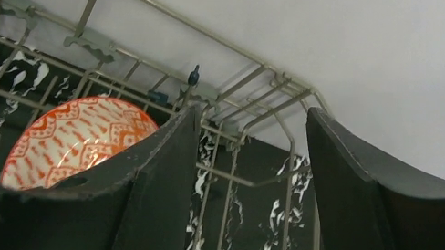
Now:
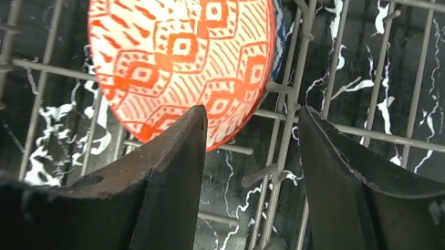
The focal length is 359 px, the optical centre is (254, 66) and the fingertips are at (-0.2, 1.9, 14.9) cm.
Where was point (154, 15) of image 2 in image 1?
[52, 161]
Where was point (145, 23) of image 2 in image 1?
[44, 167]
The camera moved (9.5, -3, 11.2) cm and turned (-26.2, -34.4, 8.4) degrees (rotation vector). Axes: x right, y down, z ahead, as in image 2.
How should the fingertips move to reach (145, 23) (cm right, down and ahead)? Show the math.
Same point in image 1: (44, 167)
Lens distortion: small
Corrected for the turn = (44, 167) rotated by (26.2, 34.4, -8.4) degrees = (287, 3)
Shift in x = 287 - 145 = 142 px
Pixels from centre = 287 - 254 = 33 px
Depth = (focal length · move right - pixels from centre · move ahead) / shift = (359 · 9.5 - 33 · 11.2) / 142 = (3410.5 - 369.6) / 142 = 3040.9 / 142 = 21.4 cm
Right of the camera = (x - centre x) · depth / focal length = (145 - 254) · 21.4 / 359 = -6.5 cm
Down from the camera = (y - centre y) · depth / focal length = (23 - 66) · 21.4 / 359 = -2.6 cm
From the fingertips = (right, down, depth) - fingertips = (-6.5, -2.6, 21.4) - (-0.2, 1.9, 14.9) = (-6.3, -4.5, 6.5) cm
Between the fingers? no
